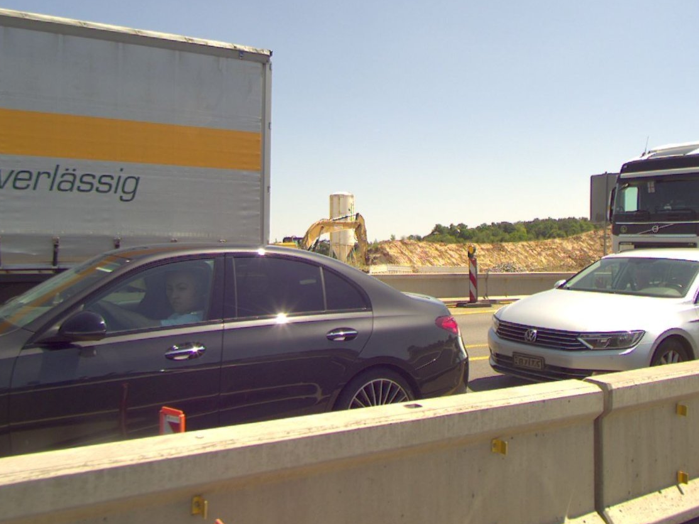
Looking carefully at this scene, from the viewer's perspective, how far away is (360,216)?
5169 cm

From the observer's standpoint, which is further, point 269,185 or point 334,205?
point 334,205

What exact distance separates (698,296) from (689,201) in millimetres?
10875

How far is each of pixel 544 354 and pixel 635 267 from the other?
8.25 feet

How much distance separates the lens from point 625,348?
5570mm

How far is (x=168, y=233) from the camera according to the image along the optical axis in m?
7.91

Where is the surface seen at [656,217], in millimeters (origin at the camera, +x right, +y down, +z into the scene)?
(6809, -980, 14076)

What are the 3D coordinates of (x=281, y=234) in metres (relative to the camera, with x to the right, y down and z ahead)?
(-0.96, -0.38, 8.65)

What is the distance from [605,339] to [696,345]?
3.13ft

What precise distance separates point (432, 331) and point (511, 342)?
1893mm

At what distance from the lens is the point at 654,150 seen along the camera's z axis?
49.7 ft

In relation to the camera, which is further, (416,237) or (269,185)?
(416,237)

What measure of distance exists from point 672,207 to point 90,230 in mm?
12185

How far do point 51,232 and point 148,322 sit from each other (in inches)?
167

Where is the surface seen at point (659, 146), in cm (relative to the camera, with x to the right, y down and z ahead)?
(754, -273, 1532)

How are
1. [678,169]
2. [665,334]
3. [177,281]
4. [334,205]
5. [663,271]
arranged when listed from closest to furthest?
[177,281], [665,334], [663,271], [678,169], [334,205]

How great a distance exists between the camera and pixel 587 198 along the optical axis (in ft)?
71.4

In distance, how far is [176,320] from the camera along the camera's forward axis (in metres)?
3.75

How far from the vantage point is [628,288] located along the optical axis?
737cm

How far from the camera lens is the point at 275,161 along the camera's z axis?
8.58m

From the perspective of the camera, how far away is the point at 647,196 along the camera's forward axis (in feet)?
51.0

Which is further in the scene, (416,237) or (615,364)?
(416,237)

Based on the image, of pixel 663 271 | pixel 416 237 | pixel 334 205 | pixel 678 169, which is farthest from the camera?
pixel 416 237
